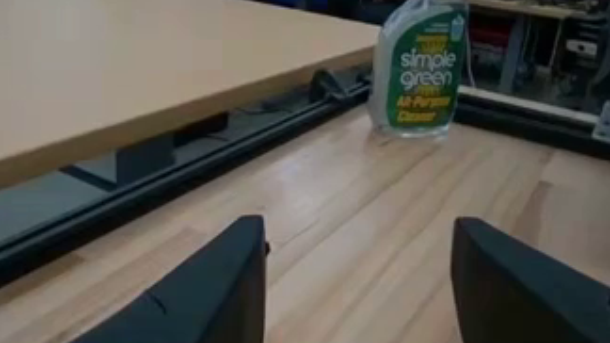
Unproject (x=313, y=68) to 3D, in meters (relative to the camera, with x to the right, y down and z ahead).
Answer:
(0.012, -0.139, 0.820)

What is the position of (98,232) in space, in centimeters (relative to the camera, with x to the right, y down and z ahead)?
(-14.9, 4.4, 44.6)

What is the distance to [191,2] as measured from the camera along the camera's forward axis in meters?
1.155

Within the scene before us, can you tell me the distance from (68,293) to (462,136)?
19.16 inches

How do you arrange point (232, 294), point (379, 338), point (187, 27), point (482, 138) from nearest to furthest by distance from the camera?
point (232, 294) < point (379, 338) < point (482, 138) < point (187, 27)

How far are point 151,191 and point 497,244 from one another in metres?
0.421

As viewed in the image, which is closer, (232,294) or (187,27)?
(232,294)

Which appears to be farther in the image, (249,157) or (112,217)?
(249,157)

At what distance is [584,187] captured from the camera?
612 millimetres

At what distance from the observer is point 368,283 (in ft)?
1.383

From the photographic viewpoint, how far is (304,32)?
3.263 ft

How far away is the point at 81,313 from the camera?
367mm

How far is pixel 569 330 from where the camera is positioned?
69 mm

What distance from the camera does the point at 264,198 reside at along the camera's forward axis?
52.7cm

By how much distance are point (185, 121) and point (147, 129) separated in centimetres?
5.1

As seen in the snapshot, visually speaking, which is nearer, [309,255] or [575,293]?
[575,293]

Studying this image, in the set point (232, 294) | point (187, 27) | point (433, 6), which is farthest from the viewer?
point (187, 27)

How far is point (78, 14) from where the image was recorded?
0.964 metres

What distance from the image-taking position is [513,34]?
124.01 inches

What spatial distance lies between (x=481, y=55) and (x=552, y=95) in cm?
45.3

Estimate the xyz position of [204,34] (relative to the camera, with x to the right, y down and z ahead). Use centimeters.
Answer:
(-15.1, -20.5, 90.9)

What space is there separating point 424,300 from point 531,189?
0.245 meters

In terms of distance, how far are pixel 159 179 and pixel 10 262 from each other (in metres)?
0.144
